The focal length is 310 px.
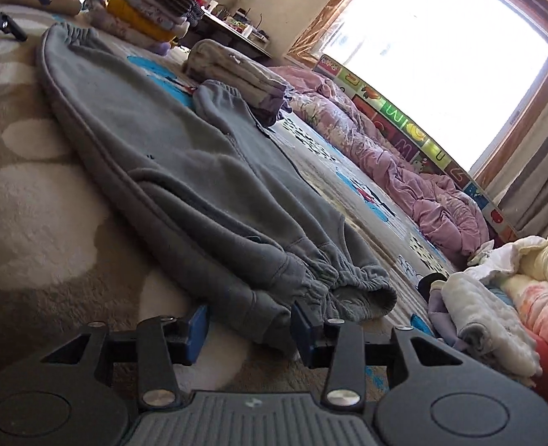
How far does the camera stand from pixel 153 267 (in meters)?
0.15

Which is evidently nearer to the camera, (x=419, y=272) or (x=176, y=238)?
(x=176, y=238)

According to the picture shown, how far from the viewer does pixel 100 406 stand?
0.05 metres

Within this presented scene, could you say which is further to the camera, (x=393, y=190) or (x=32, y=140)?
(x=393, y=190)

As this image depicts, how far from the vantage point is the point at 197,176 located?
8.39 inches

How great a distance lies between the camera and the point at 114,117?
206 mm

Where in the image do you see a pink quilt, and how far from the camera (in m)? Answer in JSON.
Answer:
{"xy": [403, 167], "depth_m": 1.578}

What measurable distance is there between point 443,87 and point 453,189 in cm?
68.5

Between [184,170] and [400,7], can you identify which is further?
[400,7]

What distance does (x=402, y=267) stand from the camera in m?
0.52

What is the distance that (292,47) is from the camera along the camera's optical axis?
1.94m

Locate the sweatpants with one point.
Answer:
[188,176]

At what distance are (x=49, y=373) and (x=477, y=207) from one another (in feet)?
5.74

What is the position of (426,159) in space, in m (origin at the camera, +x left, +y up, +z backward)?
(-0.895, 0.372, -1.662)

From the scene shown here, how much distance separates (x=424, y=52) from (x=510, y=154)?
0.82m

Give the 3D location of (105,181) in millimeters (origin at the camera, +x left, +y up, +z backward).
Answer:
(98, 25, -164)

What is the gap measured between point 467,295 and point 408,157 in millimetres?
1531

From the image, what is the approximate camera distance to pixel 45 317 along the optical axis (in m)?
0.09

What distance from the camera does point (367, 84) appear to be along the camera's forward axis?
68.64 inches
